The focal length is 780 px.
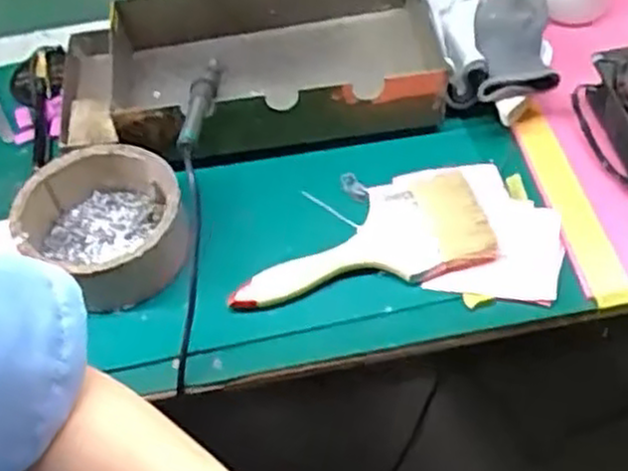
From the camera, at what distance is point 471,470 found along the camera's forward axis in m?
1.099

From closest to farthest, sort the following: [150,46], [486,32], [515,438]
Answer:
[486,32], [150,46], [515,438]

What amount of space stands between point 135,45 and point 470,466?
0.737 meters

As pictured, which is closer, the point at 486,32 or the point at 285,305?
the point at 285,305

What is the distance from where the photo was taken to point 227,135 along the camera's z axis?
63.0 centimetres

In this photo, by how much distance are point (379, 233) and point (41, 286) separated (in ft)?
0.959

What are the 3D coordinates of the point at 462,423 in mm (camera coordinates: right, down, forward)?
(214, 271, 1114)

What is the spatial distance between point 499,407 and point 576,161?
0.571 meters

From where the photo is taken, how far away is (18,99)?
2.362 ft

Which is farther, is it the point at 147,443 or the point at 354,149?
the point at 354,149

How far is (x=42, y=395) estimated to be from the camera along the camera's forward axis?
35.0cm

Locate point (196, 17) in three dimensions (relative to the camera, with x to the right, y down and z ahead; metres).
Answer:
(-0.107, -0.199, 0.712)

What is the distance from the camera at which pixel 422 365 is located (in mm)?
1147

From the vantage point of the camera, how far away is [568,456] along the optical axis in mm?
1056

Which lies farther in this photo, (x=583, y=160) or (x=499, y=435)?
(x=499, y=435)

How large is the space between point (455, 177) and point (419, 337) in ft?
0.448

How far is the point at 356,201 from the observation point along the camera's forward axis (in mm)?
622

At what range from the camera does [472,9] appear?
0.669 metres

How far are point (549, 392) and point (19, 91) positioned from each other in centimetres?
78.3

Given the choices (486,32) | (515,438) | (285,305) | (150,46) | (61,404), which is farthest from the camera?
(515,438)

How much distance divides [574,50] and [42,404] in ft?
1.931

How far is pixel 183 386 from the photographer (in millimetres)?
539

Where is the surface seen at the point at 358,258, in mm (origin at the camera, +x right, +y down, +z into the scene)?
(33, 17, 580)
